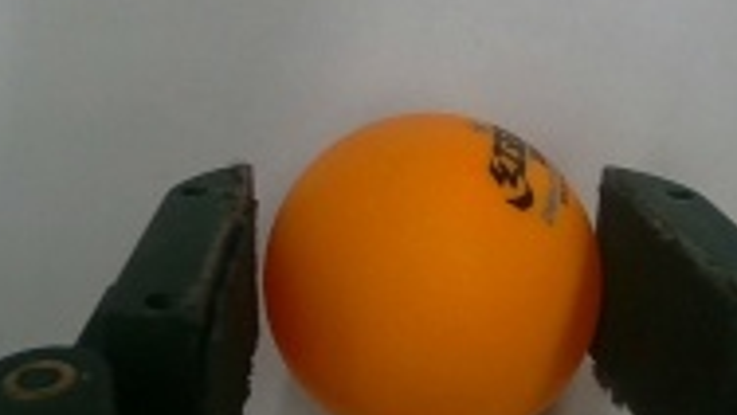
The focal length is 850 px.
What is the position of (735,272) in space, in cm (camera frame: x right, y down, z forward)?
(3.2, 0.6, 7.5)

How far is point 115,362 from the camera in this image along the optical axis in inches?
2.79

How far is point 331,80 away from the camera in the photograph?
138 mm

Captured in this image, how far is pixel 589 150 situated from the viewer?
5.19 inches

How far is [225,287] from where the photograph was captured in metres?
0.081

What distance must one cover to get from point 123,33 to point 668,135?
9.0cm

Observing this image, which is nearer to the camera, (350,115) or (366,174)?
(366,174)

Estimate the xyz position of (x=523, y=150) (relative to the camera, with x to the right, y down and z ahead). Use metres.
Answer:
(0.016, -0.006, 0.087)

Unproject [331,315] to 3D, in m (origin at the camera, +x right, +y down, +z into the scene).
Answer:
(-0.004, 0.010, 0.083)

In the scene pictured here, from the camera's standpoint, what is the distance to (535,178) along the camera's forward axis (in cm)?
8.4

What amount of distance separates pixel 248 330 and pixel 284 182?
4.6cm

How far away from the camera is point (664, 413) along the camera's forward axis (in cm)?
8.1

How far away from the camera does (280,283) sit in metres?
0.089

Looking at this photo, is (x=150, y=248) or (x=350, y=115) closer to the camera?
(x=150, y=248)

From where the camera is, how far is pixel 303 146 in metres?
0.137

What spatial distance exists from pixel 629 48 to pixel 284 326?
2.98 inches

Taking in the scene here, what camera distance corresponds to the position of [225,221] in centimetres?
8.8

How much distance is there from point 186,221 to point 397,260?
23 millimetres

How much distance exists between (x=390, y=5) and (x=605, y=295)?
65 millimetres

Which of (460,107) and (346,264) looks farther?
(460,107)

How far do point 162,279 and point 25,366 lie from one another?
0.014 meters
